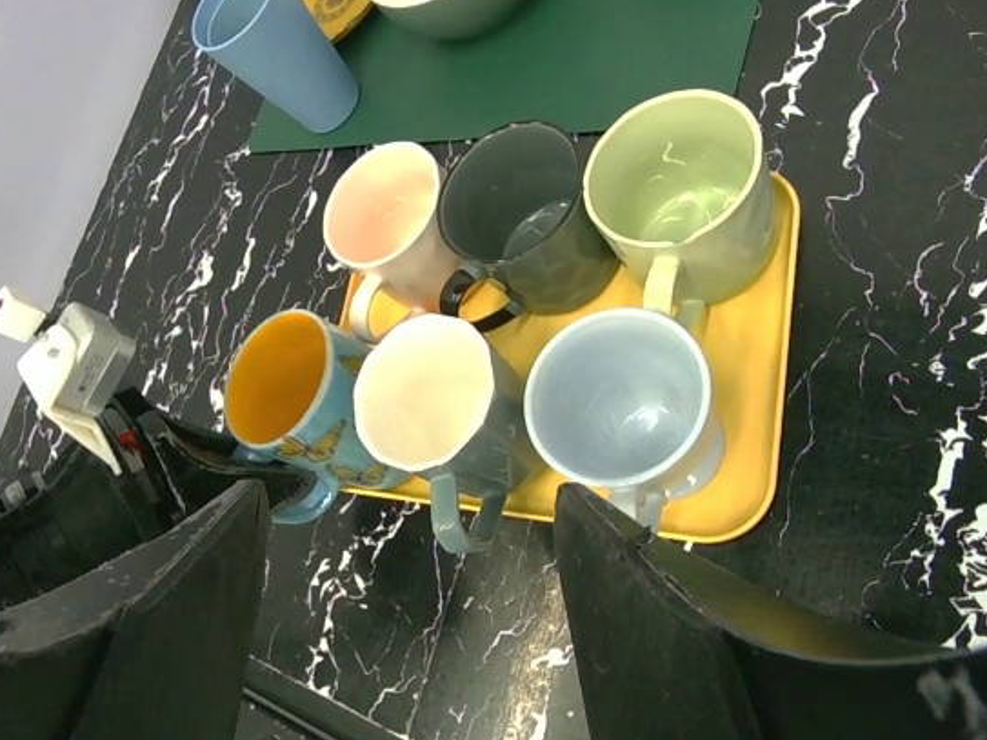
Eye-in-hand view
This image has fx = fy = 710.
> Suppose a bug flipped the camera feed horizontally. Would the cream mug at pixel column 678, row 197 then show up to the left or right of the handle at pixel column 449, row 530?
left
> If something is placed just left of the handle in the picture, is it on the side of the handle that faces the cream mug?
no
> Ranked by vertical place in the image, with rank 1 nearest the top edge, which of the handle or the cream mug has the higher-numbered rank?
the handle
